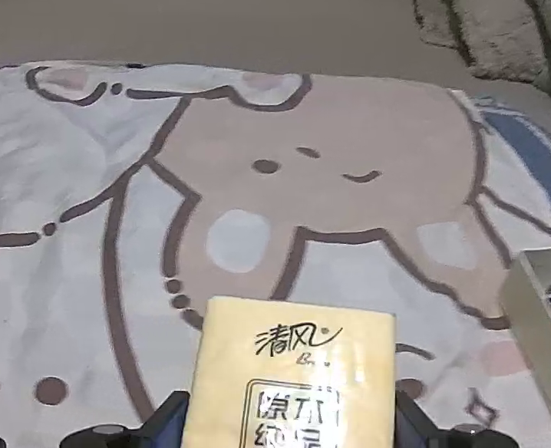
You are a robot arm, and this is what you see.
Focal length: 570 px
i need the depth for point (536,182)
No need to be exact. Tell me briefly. 511 millimeters.
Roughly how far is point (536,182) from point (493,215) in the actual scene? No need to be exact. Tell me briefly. Somewhere around 81 millimeters.
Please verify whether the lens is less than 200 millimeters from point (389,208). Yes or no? No
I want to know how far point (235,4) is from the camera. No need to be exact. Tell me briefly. That's 800 millimeters.
